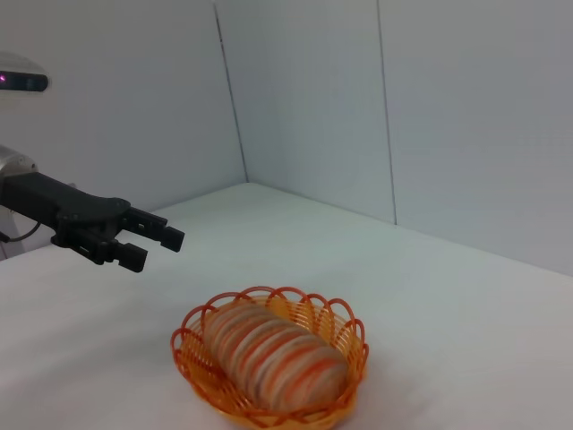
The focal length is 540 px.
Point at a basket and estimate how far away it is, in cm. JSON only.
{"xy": [309, 311], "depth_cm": 45.7}
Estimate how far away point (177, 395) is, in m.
0.439
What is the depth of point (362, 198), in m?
0.747
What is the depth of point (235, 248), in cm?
71.4
